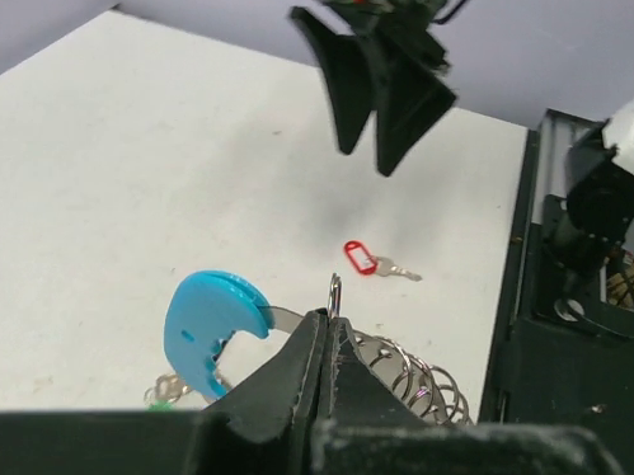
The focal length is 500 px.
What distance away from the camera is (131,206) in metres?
0.558

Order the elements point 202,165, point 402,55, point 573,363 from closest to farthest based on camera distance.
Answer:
point 402,55 < point 573,363 < point 202,165

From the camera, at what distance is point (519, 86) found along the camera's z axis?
2.446 feet

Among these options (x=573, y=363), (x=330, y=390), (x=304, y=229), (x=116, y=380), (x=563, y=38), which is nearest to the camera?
(x=330, y=390)

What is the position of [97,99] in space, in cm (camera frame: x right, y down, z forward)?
(-29.0, -18.2, 68.7)

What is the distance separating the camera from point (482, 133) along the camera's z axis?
2.313 ft

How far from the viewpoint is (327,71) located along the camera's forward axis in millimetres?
401

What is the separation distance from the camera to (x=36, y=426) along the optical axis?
0.034m

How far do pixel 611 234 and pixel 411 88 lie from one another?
0.273 m

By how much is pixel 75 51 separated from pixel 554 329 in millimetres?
748

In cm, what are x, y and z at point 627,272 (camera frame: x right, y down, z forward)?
(35.4, 3.9, 54.5)

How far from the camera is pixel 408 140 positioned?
1.255 ft

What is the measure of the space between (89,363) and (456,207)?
42.4cm

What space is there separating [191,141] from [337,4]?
347 millimetres

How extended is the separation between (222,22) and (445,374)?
27.41 inches

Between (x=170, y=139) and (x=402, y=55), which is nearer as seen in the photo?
(x=402, y=55)

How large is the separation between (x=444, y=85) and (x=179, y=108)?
428 millimetres

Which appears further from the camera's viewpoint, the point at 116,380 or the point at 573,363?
the point at 573,363

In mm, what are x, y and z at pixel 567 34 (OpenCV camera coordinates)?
(342, -276, 675)

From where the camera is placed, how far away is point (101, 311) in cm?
46.3

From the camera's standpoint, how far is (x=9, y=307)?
0.460 m

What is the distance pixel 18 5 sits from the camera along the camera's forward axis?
72.4 centimetres

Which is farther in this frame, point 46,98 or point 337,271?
point 46,98
